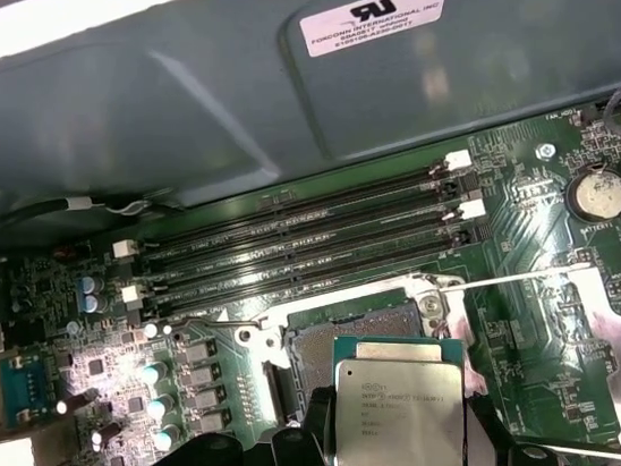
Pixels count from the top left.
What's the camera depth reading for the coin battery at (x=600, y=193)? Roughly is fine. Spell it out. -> seven inches
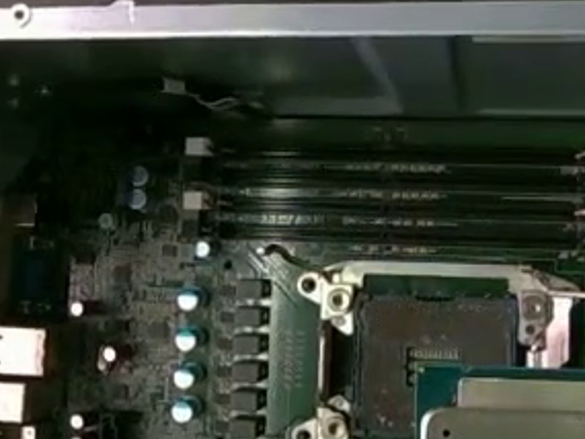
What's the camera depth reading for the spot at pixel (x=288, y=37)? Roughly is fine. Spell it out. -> six inches
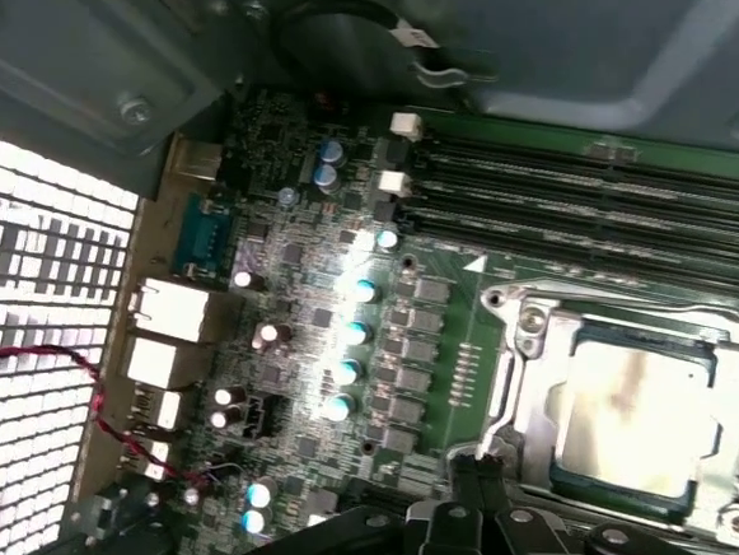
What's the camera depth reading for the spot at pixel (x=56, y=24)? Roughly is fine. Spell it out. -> four inches
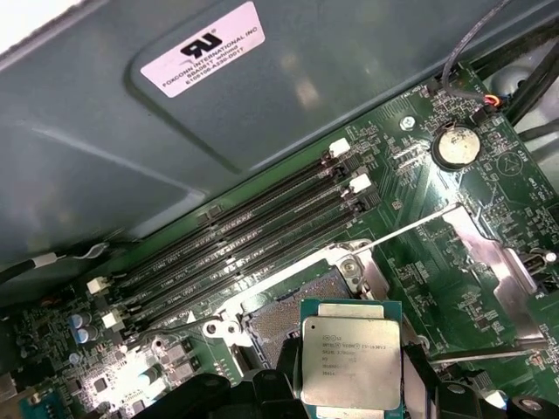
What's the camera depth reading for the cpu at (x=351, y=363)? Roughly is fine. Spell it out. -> six inches
